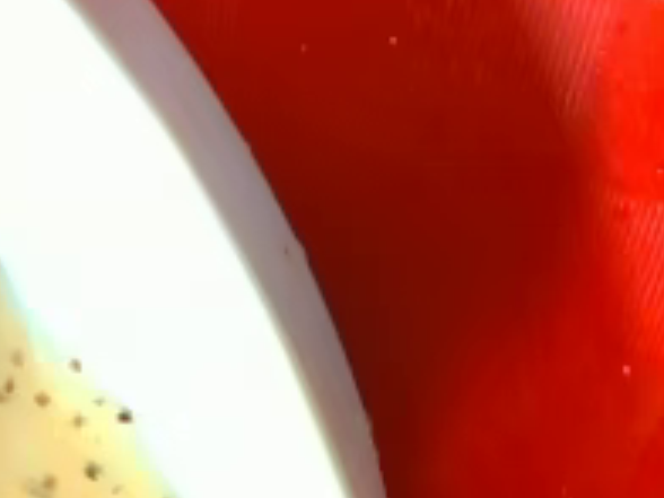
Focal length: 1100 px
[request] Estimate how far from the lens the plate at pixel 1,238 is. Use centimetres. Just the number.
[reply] 9.2
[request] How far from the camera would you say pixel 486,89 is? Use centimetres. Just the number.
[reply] 7.5
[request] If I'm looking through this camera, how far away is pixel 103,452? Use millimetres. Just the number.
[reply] 98
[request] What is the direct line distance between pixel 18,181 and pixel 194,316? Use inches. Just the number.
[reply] 0.7
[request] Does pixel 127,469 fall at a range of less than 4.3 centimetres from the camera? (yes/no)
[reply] no
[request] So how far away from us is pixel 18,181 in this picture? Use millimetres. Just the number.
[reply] 89
